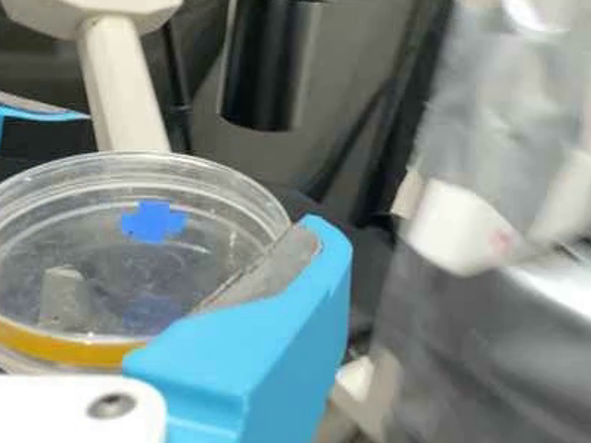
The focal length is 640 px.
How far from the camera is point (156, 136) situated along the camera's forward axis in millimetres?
475

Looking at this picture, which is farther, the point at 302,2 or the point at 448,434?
the point at 302,2

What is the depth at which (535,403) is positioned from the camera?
0.210m

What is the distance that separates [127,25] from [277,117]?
21.4cm

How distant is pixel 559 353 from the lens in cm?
20.1

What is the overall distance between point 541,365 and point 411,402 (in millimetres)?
59

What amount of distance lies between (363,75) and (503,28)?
0.837m

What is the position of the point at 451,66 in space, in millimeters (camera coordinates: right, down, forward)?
(53, -52, 212)

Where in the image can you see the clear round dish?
[61, 261]

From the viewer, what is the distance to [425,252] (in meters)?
0.207

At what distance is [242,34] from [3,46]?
0.669m

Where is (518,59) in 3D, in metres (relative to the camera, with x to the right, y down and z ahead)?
(0.069, -0.050, 0.194)

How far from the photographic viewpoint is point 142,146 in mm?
465

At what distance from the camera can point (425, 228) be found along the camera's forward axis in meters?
0.208

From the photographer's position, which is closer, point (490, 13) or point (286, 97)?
point (490, 13)

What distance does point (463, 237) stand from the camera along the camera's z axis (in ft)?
0.669

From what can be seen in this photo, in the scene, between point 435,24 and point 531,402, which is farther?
point 435,24

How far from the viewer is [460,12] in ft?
0.697
